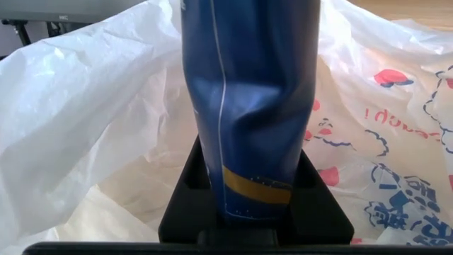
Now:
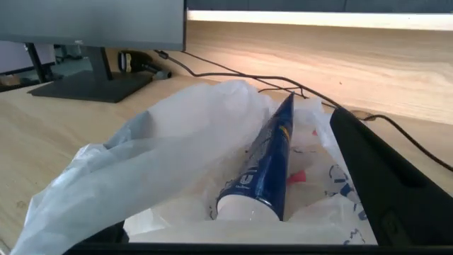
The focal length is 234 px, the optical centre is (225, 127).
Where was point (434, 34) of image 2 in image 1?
out of view
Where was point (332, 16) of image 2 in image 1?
out of view
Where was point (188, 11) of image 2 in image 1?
out of view
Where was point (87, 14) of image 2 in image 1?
out of view
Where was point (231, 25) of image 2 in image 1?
out of view
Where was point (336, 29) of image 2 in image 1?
out of view
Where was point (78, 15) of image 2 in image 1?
out of view
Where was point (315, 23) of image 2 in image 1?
out of view
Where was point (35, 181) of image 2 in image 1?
out of view
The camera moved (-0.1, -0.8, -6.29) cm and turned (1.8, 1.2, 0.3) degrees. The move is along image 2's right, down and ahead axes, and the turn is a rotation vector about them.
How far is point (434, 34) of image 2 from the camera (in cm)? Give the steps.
In image 1: out of view, so can't triangulate
Depth by eye ≈ 38.8 cm
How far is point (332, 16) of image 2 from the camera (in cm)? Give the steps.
In image 1: out of view, so can't triangulate
Depth by eye ≈ 36.1 cm
